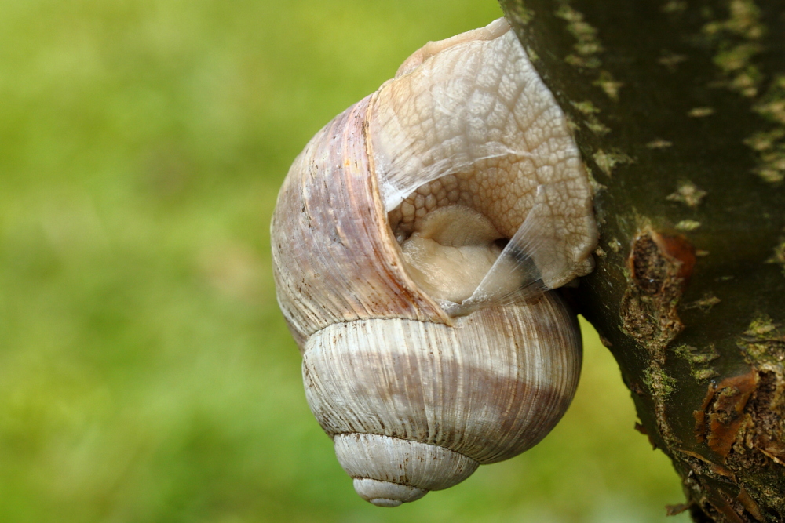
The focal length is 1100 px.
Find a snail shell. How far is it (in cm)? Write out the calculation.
Location: (436, 266)
Edges: (404, 501), (467, 34)
Size in the image = sqrt((467 - 404)^2 + (501 - 34)^2) = 471 px
Physical size ≈ 4.2 cm
Depth = focal length * physical size / size in the image = 1100 * 4.2 / 471 = 9.8 cm
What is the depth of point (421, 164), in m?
0.097
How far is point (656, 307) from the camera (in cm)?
8.6
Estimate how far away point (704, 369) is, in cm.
8.9
